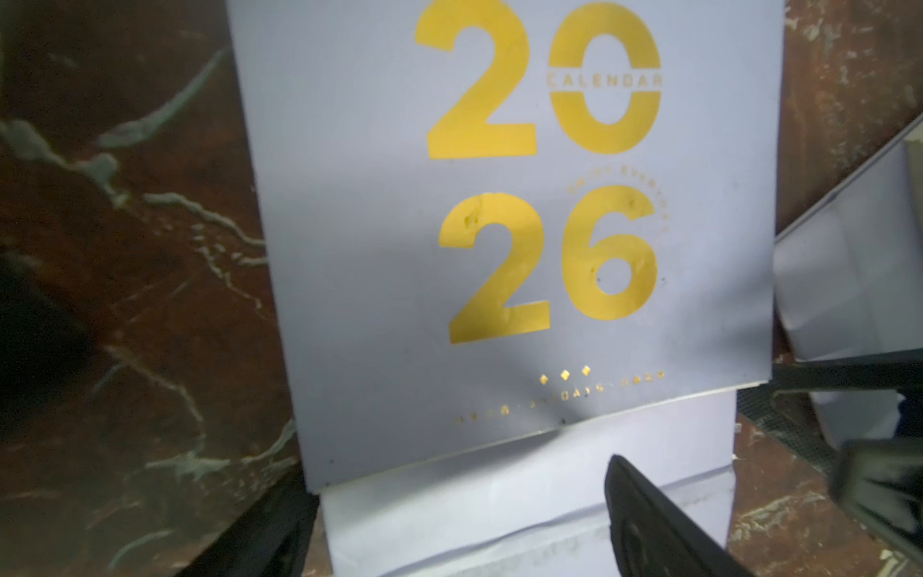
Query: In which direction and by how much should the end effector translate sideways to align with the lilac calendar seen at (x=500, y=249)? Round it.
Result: 1 cm to the right
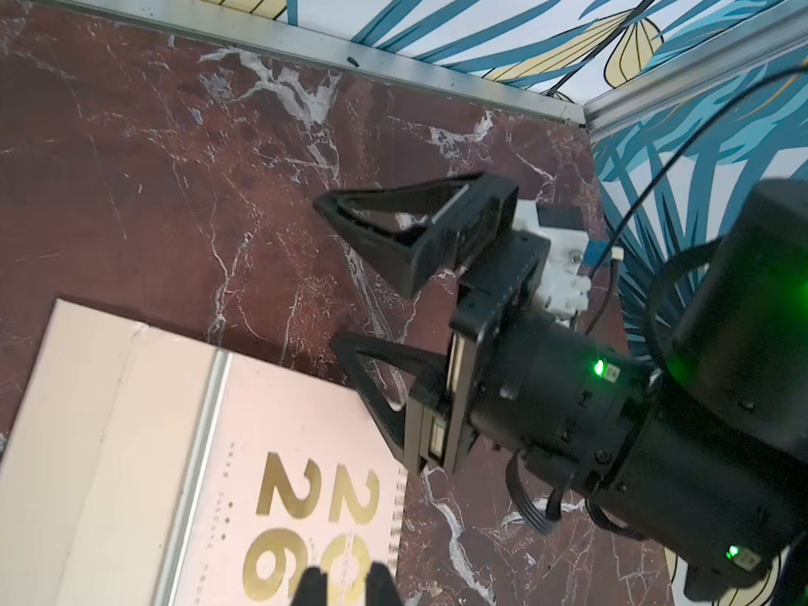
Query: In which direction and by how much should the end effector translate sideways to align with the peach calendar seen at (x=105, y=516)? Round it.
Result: 11 cm to the left
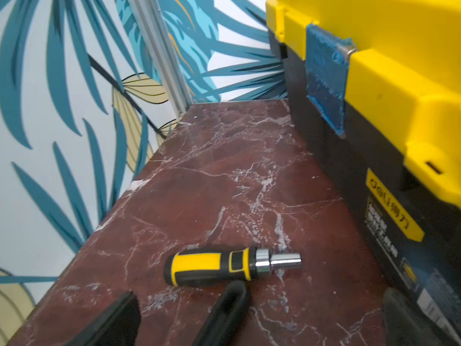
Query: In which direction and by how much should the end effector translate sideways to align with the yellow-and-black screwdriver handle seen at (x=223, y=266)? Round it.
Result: 3 cm to the left
